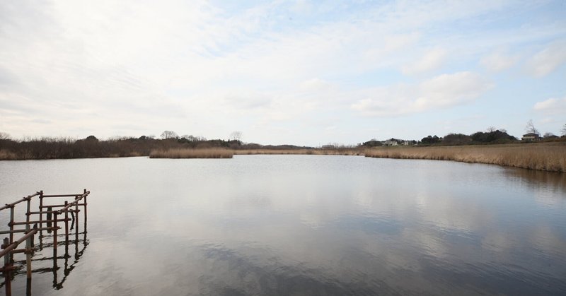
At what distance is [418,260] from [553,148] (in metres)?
29.3

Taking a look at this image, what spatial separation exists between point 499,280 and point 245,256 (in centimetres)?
421

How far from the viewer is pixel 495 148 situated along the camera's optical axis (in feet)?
121

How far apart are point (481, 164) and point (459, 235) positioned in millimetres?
24826

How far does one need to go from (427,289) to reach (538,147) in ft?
110

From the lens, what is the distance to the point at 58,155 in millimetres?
38688

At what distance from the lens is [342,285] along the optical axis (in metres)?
4.47

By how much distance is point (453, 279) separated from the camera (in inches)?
184

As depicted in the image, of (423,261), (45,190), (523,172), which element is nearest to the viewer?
(423,261)

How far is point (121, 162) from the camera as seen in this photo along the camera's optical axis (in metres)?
32.4

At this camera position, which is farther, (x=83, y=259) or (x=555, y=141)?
(x=555, y=141)

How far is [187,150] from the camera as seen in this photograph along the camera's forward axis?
128 ft

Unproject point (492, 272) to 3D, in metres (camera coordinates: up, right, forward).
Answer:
(-2.06, 3.48, 4.95)

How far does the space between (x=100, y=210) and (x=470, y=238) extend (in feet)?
34.2

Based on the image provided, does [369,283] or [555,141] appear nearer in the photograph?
[369,283]

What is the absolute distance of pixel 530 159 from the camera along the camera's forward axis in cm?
2164

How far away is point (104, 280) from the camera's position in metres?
4.71

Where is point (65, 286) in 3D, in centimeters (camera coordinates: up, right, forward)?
(-212, -332, 456)

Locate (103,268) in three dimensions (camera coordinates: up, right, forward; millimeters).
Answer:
(-2088, -3114, 5188)

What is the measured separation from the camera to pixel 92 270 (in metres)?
5.10

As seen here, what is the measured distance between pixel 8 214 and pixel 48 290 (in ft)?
21.2

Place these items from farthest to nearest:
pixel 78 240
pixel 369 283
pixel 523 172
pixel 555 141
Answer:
pixel 555 141 → pixel 523 172 → pixel 78 240 → pixel 369 283
